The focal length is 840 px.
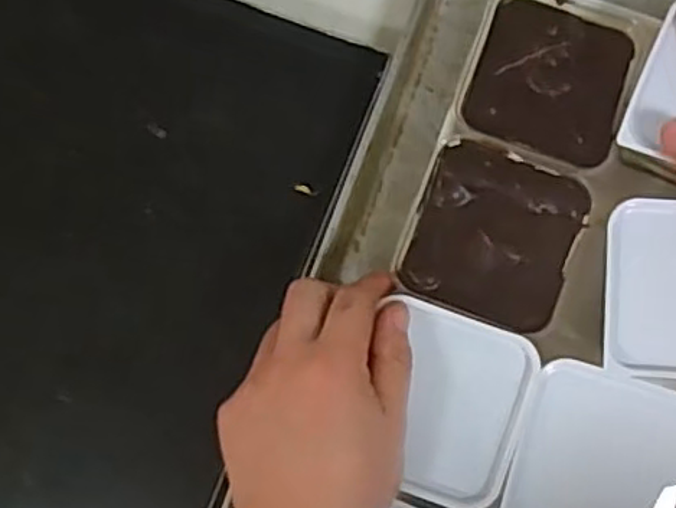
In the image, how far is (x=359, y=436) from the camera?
39.7 centimetres

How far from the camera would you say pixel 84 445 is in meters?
0.561

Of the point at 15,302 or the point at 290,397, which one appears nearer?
the point at 290,397

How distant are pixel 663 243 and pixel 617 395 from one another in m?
0.084

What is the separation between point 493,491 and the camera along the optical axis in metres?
0.426

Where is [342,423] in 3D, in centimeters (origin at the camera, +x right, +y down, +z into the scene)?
(0.3, 7.8, 39.3)

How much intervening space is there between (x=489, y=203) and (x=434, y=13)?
0.160 meters

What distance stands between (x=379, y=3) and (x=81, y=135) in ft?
0.709

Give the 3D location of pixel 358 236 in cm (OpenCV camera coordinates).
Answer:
(1.4, -1.1, 53.2)

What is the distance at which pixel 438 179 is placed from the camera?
0.457 metres

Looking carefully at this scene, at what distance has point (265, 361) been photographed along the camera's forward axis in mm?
430

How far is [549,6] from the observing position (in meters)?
0.456

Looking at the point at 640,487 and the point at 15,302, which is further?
the point at 15,302

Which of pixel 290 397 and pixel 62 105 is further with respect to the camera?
pixel 62 105

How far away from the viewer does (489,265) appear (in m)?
0.444

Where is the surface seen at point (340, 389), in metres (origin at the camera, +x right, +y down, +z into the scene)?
(0.003, 0.063, 0.401)

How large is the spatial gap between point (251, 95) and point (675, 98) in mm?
279

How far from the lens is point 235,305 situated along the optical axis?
1.891 feet

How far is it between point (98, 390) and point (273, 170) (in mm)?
179

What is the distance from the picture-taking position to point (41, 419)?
1.837 ft

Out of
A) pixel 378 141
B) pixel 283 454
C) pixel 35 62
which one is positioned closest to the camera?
pixel 283 454

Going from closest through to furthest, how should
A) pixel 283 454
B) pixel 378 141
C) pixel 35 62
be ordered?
pixel 283 454 < pixel 378 141 < pixel 35 62

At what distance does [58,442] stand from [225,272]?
0.145 m
